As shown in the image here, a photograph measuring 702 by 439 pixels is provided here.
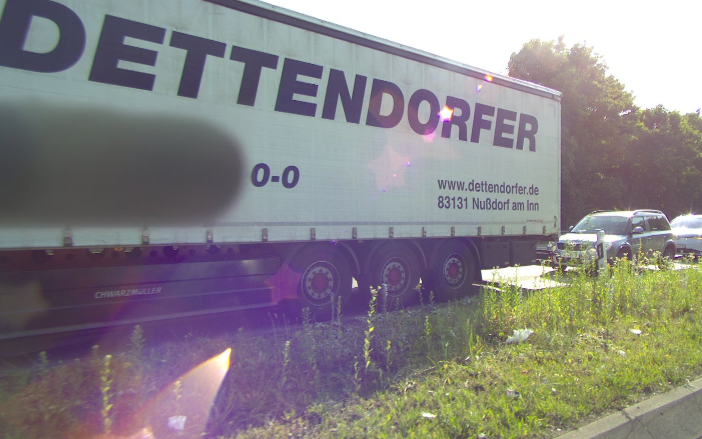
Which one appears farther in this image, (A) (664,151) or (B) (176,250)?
(A) (664,151)

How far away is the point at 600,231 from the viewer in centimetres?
686

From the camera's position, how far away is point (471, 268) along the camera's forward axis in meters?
7.18

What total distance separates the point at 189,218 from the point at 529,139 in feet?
21.3

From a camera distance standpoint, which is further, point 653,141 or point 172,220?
point 653,141

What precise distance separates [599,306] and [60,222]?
20.6 feet

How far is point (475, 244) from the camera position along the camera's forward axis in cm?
722

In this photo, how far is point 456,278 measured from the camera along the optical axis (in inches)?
275

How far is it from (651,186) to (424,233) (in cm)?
4072

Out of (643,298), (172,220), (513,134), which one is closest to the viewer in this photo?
(172,220)

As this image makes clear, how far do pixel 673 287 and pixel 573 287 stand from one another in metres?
1.79

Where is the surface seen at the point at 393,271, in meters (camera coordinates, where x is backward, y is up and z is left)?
(-6.19, -0.78, -0.66)

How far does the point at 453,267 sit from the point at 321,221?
276 cm

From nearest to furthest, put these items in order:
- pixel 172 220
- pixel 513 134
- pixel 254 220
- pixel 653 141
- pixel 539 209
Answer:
pixel 172 220 → pixel 254 220 → pixel 513 134 → pixel 539 209 → pixel 653 141

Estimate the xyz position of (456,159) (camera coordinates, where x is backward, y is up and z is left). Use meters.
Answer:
(-6.77, 0.98, -1.80)

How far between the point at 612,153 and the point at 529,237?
38093mm

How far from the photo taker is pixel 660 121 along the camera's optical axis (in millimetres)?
39530

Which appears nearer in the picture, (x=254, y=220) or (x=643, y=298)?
(x=254, y=220)

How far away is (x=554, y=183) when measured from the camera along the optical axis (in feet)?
27.6

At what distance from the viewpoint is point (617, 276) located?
6.33m

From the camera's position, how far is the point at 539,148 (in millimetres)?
8092

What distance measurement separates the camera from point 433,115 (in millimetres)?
6547

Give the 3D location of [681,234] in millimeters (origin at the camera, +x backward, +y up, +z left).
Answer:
(-13974, -513, -11709)
